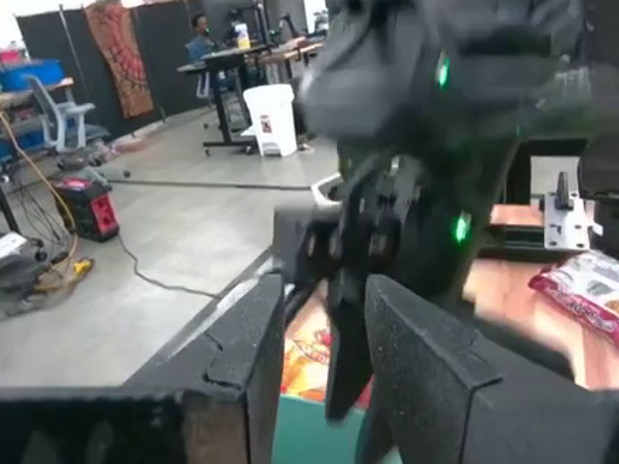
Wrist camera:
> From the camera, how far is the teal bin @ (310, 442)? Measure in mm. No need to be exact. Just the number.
366
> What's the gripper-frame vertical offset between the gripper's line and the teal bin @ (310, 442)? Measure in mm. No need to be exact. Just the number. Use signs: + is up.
-242
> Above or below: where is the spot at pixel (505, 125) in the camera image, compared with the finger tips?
above
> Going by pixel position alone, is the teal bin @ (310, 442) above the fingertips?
no
